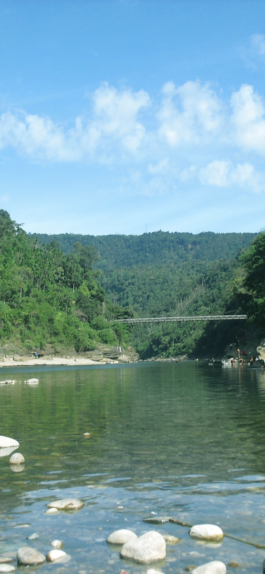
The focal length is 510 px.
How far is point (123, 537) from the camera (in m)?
4.812
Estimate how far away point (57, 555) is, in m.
4.531
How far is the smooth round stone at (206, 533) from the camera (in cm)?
489.1
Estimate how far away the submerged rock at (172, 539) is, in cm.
485.2
